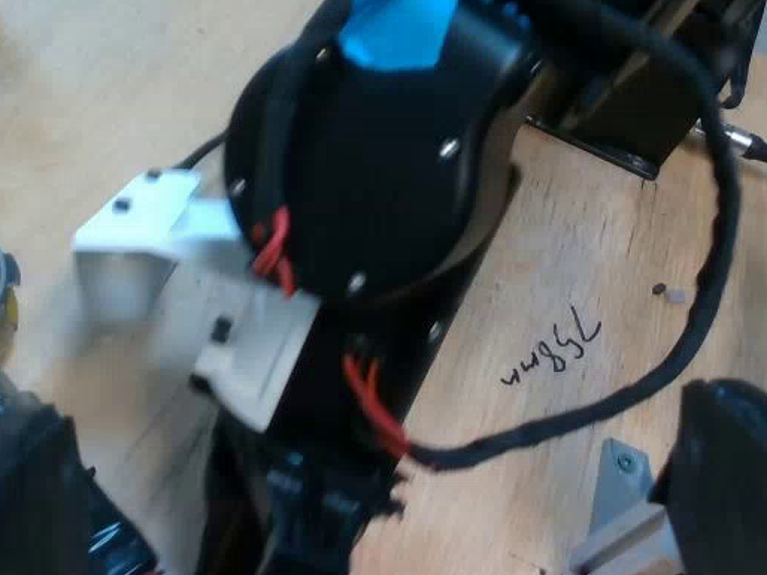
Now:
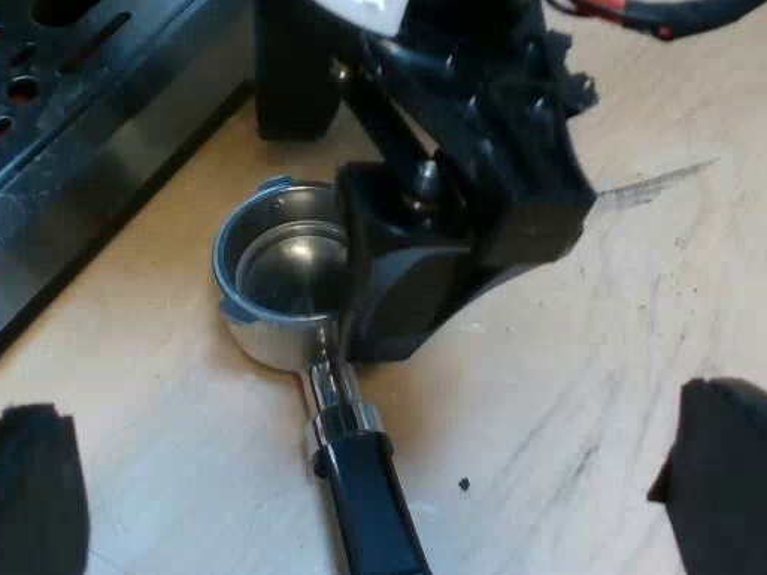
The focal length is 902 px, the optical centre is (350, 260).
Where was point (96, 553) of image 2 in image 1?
out of view
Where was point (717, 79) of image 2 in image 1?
hidden
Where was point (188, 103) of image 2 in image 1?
out of view
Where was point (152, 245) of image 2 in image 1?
out of view
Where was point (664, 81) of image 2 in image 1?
hidden
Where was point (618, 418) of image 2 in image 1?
hidden
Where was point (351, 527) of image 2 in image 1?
out of view
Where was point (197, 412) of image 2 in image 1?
out of view
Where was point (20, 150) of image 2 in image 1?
out of view
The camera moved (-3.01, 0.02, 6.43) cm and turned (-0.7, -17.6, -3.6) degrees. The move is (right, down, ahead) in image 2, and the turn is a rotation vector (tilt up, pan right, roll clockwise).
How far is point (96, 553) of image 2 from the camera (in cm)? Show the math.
Match in image 1: out of view, so can't triangulate
Depth ≈ 27.8 cm
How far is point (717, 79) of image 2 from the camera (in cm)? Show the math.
Match in image 1: hidden, so can't triangulate
Depth ≈ 39.6 cm
